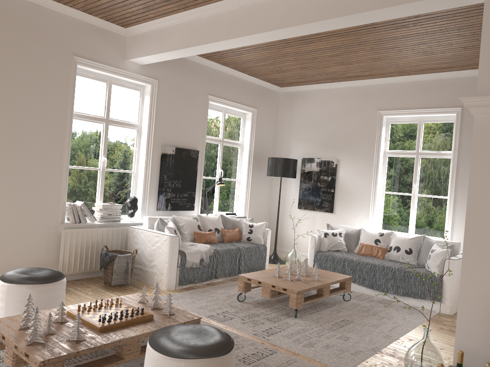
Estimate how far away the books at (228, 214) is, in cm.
708.4
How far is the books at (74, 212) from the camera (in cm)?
501.5
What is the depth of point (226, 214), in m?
7.061
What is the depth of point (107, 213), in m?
5.377
